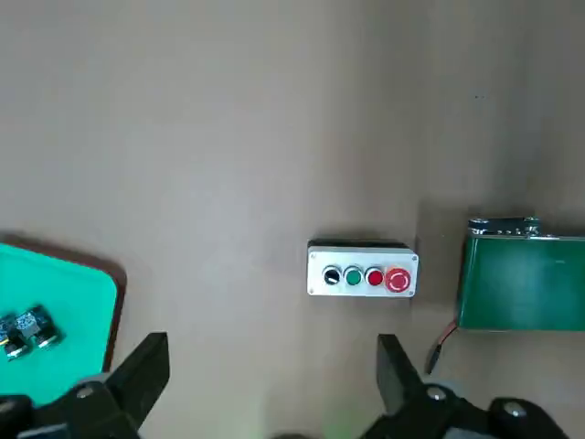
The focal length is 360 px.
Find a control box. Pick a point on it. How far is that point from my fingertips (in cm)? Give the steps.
Where the fingertips would meet: at (275, 339), depth ≈ 15.6 cm
Control box: at (363, 271), depth ≈ 54.9 cm
Ahead = object depth − fingertip depth = 54.9 − 15.6 = 39.3 cm
Right of the fingertips ≈ 11.5 cm
Down from the fingertips ≈ 2.1 cm
Total distance = √(ahead² + right² + down²) = √(39.3² + 11.5² + 2.1²) = 41.0 cm
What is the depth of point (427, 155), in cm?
57.8
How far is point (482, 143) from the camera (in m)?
0.573
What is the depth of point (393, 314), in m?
0.638
